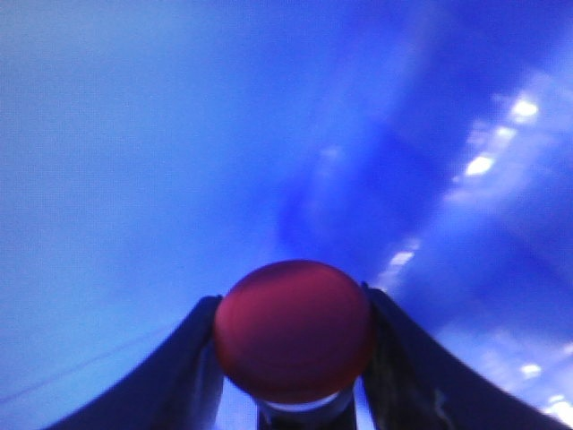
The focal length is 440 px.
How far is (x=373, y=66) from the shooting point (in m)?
0.100

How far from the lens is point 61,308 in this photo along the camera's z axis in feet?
0.406

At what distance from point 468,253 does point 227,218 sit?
0.070 meters

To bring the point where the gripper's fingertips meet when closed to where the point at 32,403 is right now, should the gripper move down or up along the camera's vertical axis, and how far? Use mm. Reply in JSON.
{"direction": "down", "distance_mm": 37}

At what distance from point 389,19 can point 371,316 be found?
64mm

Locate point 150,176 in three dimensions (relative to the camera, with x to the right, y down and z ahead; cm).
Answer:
(-3.4, -0.7, 10.6)

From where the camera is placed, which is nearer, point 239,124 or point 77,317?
point 239,124

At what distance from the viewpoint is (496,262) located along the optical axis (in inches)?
3.74

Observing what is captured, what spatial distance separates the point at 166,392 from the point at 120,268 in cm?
6.1

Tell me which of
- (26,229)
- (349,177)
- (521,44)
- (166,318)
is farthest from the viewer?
(166,318)

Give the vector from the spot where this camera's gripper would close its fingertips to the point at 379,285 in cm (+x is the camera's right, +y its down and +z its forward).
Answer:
(2.3, -1.0, 0.2)

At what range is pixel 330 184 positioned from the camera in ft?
0.404

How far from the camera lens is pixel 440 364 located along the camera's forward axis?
7.9 centimetres

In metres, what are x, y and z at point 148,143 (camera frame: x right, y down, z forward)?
(-0.032, -0.014, 0.098)

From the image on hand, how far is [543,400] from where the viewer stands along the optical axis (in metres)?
0.095

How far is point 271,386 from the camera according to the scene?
0.272 feet

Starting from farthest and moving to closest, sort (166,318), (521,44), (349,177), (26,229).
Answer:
1. (166,318)
2. (349,177)
3. (26,229)
4. (521,44)

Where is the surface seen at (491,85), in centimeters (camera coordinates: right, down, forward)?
(3.8, -2.2, 8.3)

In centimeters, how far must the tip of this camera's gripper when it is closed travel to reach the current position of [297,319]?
2.7

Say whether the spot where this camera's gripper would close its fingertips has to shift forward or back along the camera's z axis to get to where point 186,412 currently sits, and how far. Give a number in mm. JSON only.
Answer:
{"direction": "back", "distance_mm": 40}

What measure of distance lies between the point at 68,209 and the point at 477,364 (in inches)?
3.99

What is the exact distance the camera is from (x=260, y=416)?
0.334 ft

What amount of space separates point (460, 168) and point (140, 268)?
9.2cm

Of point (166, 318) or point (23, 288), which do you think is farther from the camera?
point (166, 318)

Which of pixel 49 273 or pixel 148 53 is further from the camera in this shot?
pixel 49 273

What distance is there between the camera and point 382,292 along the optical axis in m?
0.111
